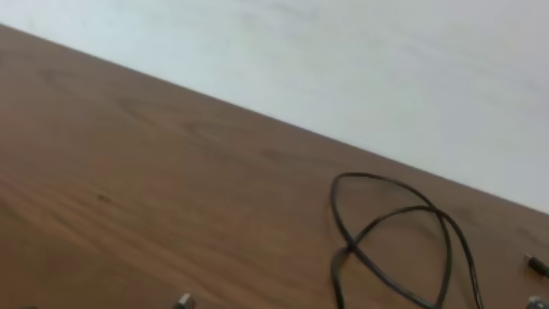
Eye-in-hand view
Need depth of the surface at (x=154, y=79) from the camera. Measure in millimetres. 656 mm
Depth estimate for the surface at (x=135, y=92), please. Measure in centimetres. 60.3 cm
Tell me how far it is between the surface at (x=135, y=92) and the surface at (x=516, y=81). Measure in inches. 18.0 in
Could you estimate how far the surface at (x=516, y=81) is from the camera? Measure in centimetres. 53.0 cm
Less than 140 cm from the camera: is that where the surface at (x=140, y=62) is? yes
